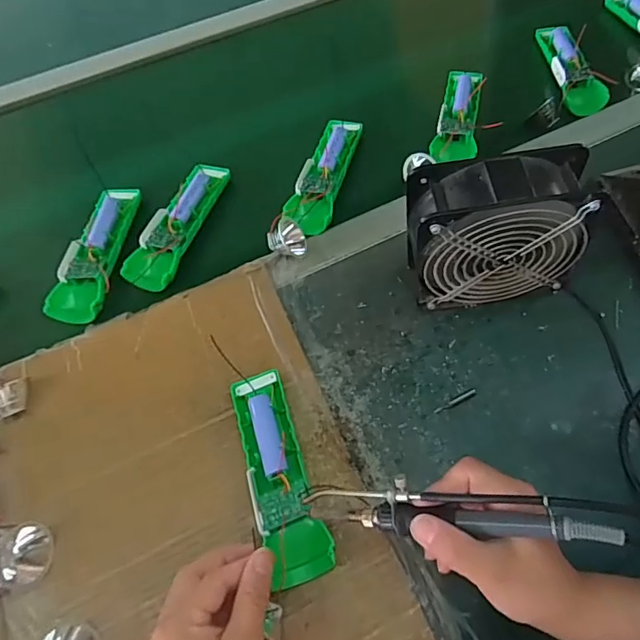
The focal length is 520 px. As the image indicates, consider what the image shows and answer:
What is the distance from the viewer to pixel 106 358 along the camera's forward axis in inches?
19.85

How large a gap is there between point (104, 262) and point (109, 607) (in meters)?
0.30

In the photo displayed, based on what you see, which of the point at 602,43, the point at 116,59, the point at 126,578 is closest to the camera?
the point at 126,578

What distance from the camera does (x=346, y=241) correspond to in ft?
1.74

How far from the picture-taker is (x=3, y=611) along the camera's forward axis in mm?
418

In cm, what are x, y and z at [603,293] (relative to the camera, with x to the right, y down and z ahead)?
(26.1, -2.5, 44.4)

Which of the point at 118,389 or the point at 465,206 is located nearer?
the point at 465,206

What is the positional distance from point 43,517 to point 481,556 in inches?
13.26

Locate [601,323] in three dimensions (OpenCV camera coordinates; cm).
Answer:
(25.5, 0.3, 43.9)

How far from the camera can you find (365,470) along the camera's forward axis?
428 millimetres

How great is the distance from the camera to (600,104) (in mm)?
503

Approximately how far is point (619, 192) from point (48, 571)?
56.6cm

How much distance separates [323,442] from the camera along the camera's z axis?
440 millimetres

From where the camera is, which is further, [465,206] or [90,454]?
[90,454]

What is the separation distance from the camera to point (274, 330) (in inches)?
19.36

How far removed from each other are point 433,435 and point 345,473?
7.8cm

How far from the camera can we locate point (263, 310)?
1.649 feet

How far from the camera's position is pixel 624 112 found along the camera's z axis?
0.54m

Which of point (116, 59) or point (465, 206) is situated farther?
point (116, 59)

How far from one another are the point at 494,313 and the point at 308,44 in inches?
20.19

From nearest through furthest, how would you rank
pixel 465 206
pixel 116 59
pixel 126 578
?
pixel 465 206, pixel 126 578, pixel 116 59

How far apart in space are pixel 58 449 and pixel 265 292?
0.21 m

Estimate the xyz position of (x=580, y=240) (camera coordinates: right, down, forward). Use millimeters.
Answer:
(209, -64, 387)
